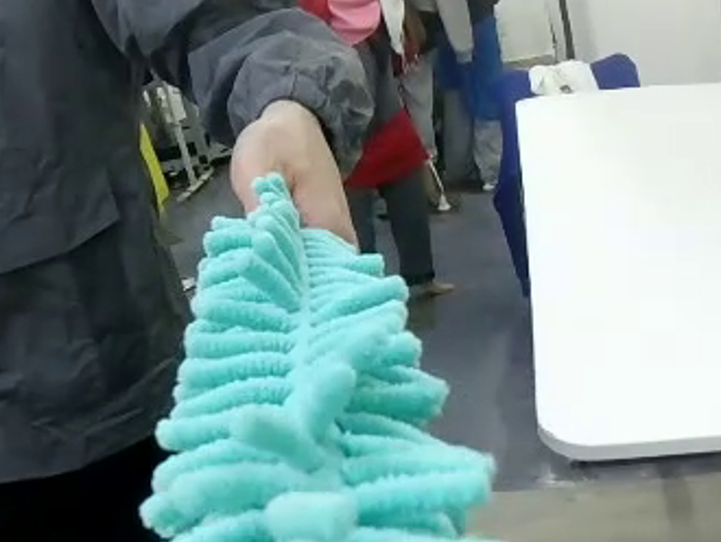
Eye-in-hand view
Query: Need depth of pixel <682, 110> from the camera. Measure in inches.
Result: ~53.9 in
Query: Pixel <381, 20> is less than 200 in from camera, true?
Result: Yes
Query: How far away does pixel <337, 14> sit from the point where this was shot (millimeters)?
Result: ~2363 mm
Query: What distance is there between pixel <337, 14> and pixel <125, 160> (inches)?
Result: ~72.6 in
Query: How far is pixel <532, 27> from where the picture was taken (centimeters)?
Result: ~466.0 cm
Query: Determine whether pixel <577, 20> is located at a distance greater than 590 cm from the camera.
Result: No
